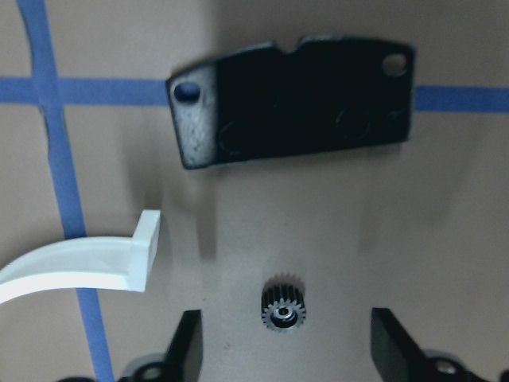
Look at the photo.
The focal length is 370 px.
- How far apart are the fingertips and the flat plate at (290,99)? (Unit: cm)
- Something like 9.5cm.
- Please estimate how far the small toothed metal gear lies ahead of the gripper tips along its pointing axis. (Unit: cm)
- 1.4cm from the fingertips.
